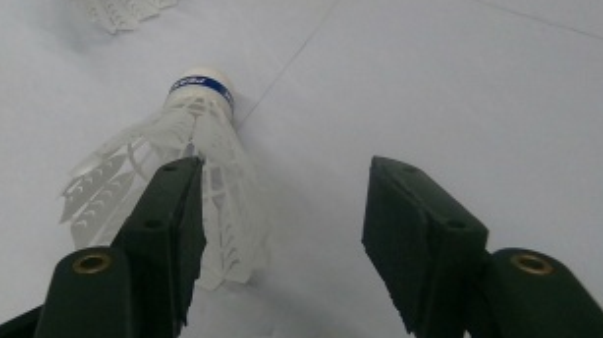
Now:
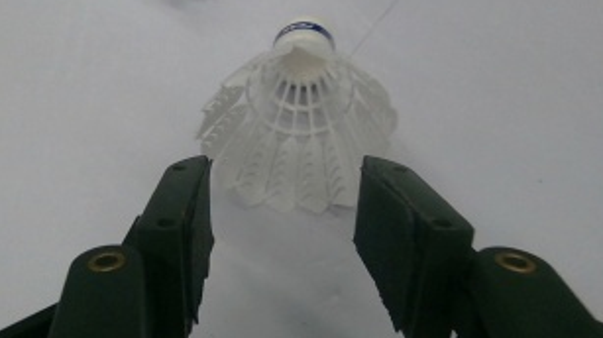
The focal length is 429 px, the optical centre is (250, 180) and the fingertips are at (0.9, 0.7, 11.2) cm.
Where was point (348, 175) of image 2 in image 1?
[242, 245]
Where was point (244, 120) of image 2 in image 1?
[131, 188]
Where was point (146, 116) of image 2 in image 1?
[38, 181]
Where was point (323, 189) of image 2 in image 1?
[217, 261]
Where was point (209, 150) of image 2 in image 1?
[85, 229]
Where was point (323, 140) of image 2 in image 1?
[219, 204]
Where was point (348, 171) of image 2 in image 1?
[242, 241]
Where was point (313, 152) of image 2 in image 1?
[209, 218]
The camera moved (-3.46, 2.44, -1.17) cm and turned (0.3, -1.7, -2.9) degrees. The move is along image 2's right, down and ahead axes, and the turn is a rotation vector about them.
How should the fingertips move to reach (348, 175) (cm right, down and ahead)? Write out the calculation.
In image 1: (242, 245)
Lens distortion: small
With the camera's turn undone = (242, 245) rotated by (-0.3, 1.7, 2.9) degrees = (251, 247)
Disparity in x = 251 − 348 = -97 px
Pixels from centre = 251 − 250 = 1 px
Depth = (focal length × move right − pixels from centre × move ahead) ÷ disparity = (429 × (-3.46) − 1 × (-1.17)) ÷ (-97) = (-1484.34 − (-1.17)) ÷ (-97) = -1483.17 ÷ (-97) = 15.3 cm
Right of the camera = (x − centre x) × depth ÷ focal length = (348 − 250) × 15.3 ÷ 429 = 3.5 cm
Down from the camera = (y − centre y) × depth ÷ focal length = (175 − 180) × 15.3 ÷ 429 = -0.2 cm
Offset = (right, down, depth) − fingertips = (3.5, -0.2, 15.3) − (0.9, 0.7, 11.2) = (2.6, -0.9, 4.1) cm
Between the fingers? no
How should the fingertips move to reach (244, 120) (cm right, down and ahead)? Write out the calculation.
In image 1: (131, 188)
Lens distortion: small
With the camera's turn undone = (131, 188) rotated by (-0.3, 1.7, 2.9) degrees = (144, 185)
Disparity in x = 144 − 244 = -100 px
Pixels from centre = 144 − 250 = -106 px
Depth = (focal length × move right − pixels from centre × move ahead) ÷ disparity = (429 × (-3.46) − (-106) × (-1.17)) ÷ (-100) = (-1484.34 − 124.02) ÷ (-100) = -1608.36 ÷ (-100) = 16.1 cm
Right of the camera = (x − centre x) × depth ÷ focal length = (244 − 250) × 16.1 ÷ 429 = -0.2 cm
Down from the camera = (y − centre y) × depth ÷ focal length = (120 − 180) × 16.1 ÷ 429 = -2.3 cm
Offset = (right, down, depth) − fingertips = (-0.2, -2.3, 16.1) − (0.9, 0.7, 11.2) = (-1.1, -3.0, 4.9) cm
Between the fingers? no
